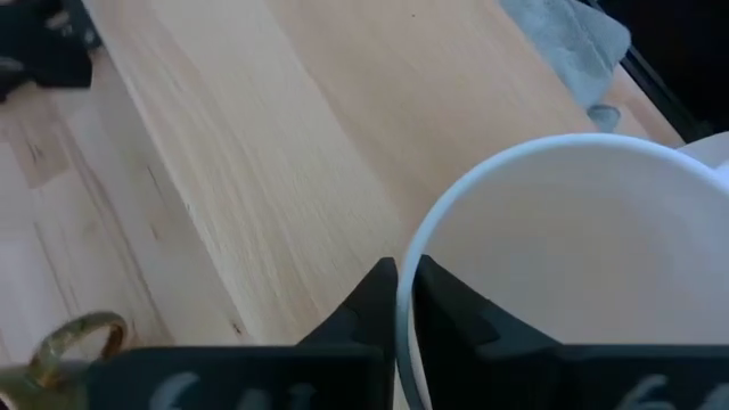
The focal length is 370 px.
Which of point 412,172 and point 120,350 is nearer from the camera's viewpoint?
point 412,172

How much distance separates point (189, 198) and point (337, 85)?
95 mm

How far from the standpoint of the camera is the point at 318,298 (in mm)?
170

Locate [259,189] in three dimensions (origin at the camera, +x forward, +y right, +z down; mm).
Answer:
(183, -54, -9)

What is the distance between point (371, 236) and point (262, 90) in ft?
0.314

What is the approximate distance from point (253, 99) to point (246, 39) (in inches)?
1.38

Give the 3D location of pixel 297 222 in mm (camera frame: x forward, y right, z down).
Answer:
(178, -34, 7)

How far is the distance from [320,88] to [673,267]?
6.52 inches

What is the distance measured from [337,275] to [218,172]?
0.263 ft

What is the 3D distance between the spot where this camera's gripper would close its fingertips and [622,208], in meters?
0.075

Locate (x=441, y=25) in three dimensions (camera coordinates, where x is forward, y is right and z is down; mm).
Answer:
(197, 39, -98)

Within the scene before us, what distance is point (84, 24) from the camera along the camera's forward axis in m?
0.350

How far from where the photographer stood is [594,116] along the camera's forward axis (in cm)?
30.8

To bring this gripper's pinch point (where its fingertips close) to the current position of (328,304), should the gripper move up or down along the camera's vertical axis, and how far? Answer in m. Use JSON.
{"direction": "down", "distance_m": 0.025}

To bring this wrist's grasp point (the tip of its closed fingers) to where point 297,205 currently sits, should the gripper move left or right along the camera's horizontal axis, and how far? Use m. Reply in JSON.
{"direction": "left", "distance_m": 0.044}

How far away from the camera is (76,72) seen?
207mm

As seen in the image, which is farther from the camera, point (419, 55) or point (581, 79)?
point (581, 79)

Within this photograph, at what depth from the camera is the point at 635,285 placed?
0.125 m

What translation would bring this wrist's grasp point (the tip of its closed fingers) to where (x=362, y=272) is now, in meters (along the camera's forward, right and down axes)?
(0.061, -0.013, 0.011)

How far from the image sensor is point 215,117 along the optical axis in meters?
0.191

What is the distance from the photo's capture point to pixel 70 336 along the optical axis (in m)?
0.228

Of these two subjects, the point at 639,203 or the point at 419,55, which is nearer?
the point at 639,203

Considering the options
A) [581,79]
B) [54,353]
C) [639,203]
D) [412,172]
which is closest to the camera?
[639,203]

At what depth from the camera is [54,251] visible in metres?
0.334

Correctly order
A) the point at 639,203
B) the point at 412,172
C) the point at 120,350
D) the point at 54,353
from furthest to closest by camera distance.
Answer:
the point at 120,350 > the point at 54,353 > the point at 412,172 > the point at 639,203

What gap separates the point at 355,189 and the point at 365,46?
0.079 m

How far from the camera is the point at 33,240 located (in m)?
0.337
